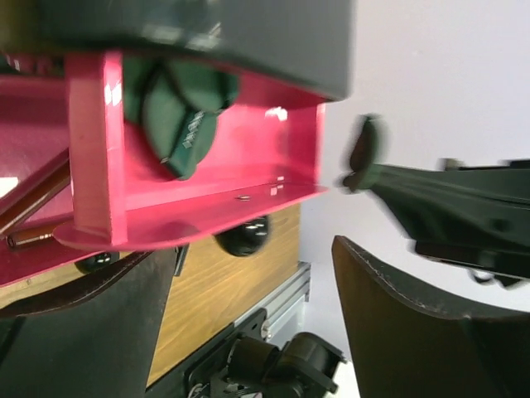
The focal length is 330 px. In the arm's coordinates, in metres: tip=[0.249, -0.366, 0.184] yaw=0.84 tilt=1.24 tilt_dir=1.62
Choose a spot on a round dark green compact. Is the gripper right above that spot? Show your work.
Round dark green compact: pixel (177, 99)
Spot straight below the gripper: (57, 217)
Gap right in the picture ≈ -0.028 m (measured parallel to the ground, though from here the point appears right of the landing spot)
Gap up in the picture ≈ 0.061 m
Picture right, in the arm's axes = (cos(yaw), sin(yaw)) = (cos(0.84), sin(0.84)) = (0.667, 0.745)
Picture up, in the arm's axes = (-sin(yaw), cos(yaw)) = (-0.745, 0.667)
Move = gap right * picture right + gap up * picture up = -0.028 * (0.667, 0.745) + 0.061 * (-0.745, 0.667) = (-0.064, 0.020) m
Target = tip + move = (0.249, -0.366) + (-0.064, 0.020) = (0.185, -0.346) m
Length of the move = sqrt((-0.064)^2 + 0.020^2) = 0.067 m
Lined up (within 0.02 m)? 0.067 >= 0.02, so no
